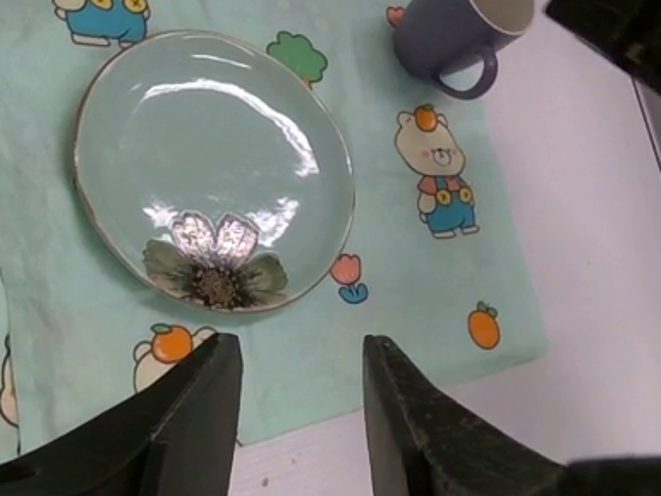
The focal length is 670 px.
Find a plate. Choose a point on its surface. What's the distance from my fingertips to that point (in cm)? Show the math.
Where the fingertips would meet: at (297, 347), depth ≈ 14.9 cm
Plate: at (213, 170), depth ≈ 45.9 cm
Forward = object depth - fingertip depth = 45.9 - 14.9 = 31.0 cm
Right of the fingertips ≈ -6.9 cm
Down from the fingertips ≈ -8.7 cm
Distance = sqrt(forward^2 + right^2 + down^2) = sqrt(31.0^2 + (-6.9)^2 + (-8.7)^2) = 32.9 cm
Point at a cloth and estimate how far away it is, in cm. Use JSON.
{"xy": [431, 273], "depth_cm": 54.3}
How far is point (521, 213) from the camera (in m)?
0.619
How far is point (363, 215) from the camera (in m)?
0.522
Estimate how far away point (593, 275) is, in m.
0.655
